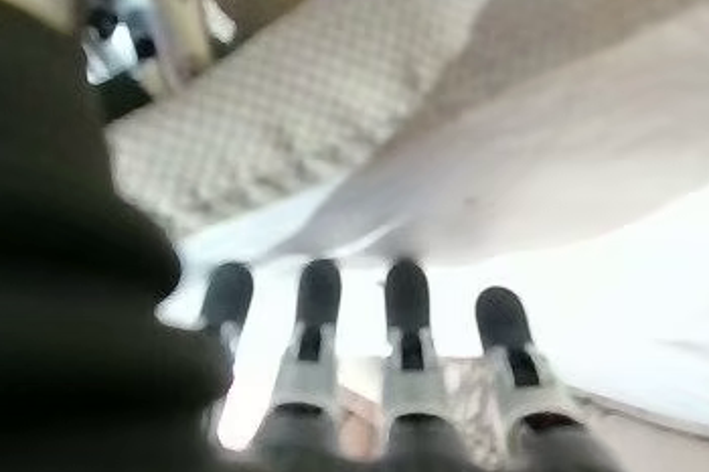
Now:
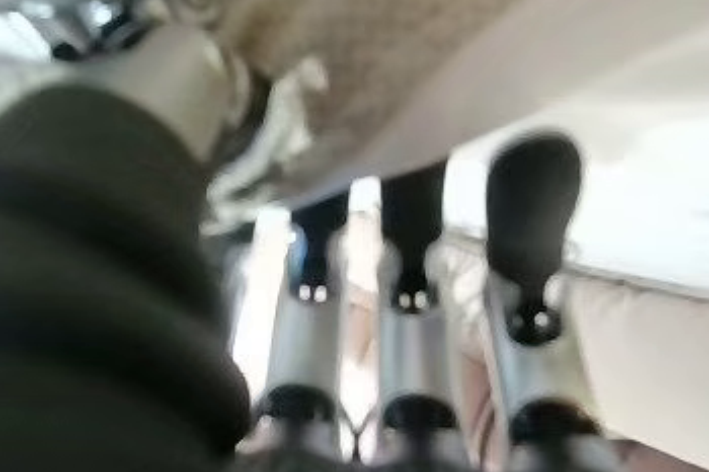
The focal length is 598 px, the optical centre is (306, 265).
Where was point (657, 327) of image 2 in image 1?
[621, 451]
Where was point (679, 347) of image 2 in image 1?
out of view
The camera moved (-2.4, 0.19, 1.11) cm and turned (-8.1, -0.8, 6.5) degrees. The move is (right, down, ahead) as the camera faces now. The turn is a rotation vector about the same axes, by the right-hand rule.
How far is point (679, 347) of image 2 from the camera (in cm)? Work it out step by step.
Same point in image 1: out of view, so can't triangulate
Estimated depth ≈ 85.8 cm
